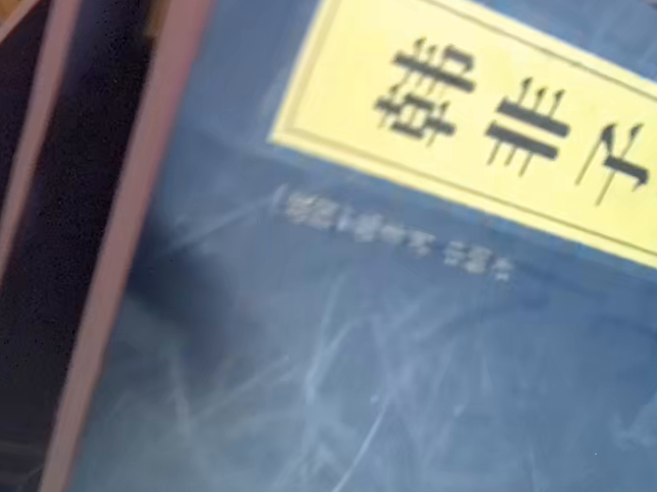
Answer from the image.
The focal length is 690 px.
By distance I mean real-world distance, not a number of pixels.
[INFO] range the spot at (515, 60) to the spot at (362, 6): 3 centimetres
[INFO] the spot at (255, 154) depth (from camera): 10 centimetres
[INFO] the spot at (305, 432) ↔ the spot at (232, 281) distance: 3 centimetres
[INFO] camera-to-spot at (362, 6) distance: 10 centimetres
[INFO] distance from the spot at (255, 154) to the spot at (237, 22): 2 centimetres
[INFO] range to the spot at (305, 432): 12 centimetres
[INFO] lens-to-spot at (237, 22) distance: 9 centimetres
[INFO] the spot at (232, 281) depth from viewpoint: 10 centimetres
